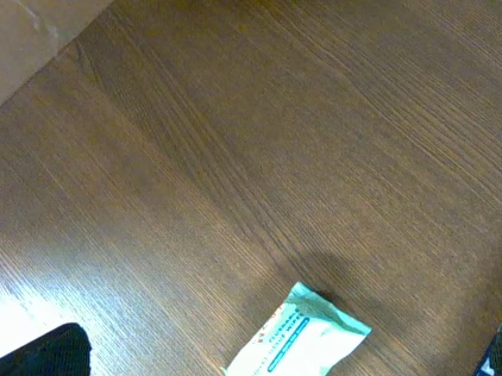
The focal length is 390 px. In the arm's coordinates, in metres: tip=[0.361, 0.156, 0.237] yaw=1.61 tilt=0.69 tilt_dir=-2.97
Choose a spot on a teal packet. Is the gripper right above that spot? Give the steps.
Teal packet: at (308, 336)
Where the gripper would land: (333, 312)
Offset right in the picture ≈ -0.018 m
Offset up in the picture ≈ -0.017 m
Picture right, in the arm's axes = (cos(yaw), sin(yaw)) = (cos(1.61), sin(1.61)) = (-0.039, 0.999)
Picture up, in the arm's axes = (-sin(yaw), cos(yaw)) = (-0.999, -0.039)
Move = offset right · picture right + offset up · picture up = -0.018 · (-0.039, 0.999) + (-0.017) · (-0.999, -0.039) = (0.018, -0.017) m
Goal = tip + move = (0.361, 0.156) + (0.018, -0.017) = (0.379, 0.139) m
Distance to move = √(0.018² + (-0.017)²) = 0.025 m
Lined up (within 0.02 m)? 0.025 ≥ 0.02, so no
